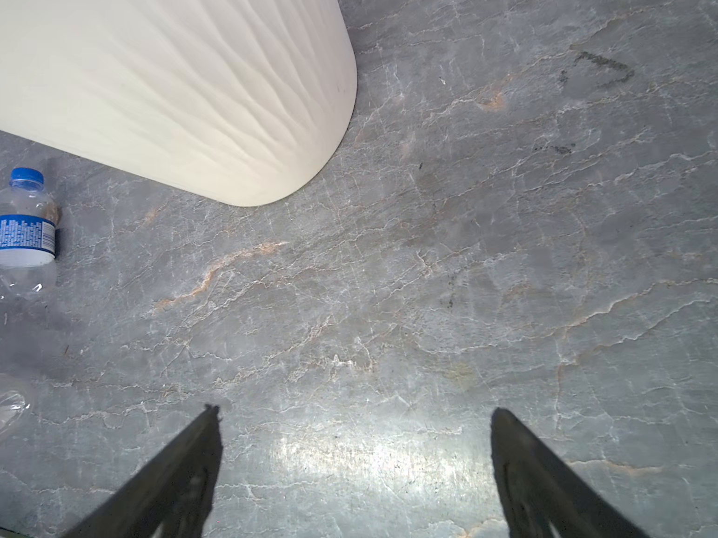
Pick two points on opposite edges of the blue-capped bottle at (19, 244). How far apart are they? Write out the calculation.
Actual span ~ 16.1 cm
Edges: (15, 298), (25, 168)
Apparent span = sqrt((25 - 15)**2 + (298 - 168)**2) = 130 px
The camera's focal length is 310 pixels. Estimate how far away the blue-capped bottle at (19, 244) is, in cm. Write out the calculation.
Distance from the camera = focal length * actual span / apparent span = 310 * 16.1 / 130 = 38.4 cm
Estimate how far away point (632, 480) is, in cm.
20.5
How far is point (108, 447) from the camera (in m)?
0.340
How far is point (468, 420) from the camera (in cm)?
23.8
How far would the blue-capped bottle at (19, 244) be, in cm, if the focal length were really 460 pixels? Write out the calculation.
Distance from the camera = focal length * actual span / apparent span = 460 * 16.1 / 130 = 57.0 cm
